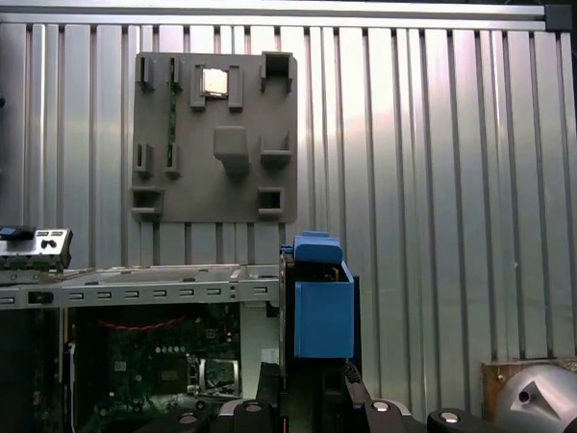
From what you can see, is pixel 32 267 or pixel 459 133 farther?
pixel 459 133

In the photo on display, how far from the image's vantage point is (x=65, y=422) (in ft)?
1.24

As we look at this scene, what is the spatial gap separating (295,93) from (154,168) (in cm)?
20.4

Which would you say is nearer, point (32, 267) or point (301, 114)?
point (32, 267)

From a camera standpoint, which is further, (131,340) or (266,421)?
(131,340)

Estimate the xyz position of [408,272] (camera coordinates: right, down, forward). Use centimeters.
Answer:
(15.6, 7.3, 49.6)

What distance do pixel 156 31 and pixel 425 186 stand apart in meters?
0.41

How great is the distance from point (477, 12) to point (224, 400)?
2.007 feet

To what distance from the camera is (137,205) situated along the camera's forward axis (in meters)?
0.44

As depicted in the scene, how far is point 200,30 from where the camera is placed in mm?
494

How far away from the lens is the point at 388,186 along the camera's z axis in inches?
19.71

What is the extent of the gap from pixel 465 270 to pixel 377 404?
442mm

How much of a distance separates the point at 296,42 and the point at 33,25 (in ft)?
1.11

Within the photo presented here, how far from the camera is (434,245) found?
19.72 inches

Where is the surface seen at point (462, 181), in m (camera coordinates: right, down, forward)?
(0.233, -0.047, 0.508)

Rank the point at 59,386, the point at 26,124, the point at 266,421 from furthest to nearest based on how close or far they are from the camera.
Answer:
the point at 26,124, the point at 59,386, the point at 266,421

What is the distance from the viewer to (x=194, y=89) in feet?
1.55

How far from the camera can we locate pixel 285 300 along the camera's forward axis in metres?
0.14

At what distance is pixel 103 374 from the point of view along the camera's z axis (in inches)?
17.20

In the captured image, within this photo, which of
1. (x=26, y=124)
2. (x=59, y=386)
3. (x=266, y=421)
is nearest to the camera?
(x=266, y=421)

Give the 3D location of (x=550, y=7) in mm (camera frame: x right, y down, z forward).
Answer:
(369, -294, 530)

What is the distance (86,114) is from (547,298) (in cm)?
65.4

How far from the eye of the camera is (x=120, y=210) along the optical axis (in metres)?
0.47
